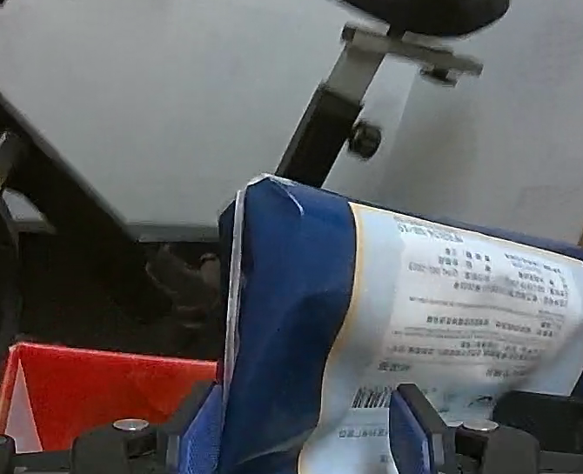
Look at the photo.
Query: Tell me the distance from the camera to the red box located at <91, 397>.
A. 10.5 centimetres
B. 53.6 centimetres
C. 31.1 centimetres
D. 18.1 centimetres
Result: C.
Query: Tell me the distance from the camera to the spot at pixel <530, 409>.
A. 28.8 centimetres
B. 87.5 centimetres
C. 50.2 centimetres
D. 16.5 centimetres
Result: D.
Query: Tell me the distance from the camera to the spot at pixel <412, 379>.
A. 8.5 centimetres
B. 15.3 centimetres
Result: B.
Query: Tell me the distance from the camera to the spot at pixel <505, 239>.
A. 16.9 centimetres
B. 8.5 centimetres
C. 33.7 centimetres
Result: A.
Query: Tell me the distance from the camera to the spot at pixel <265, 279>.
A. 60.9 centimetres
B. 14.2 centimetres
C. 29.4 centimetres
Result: B.
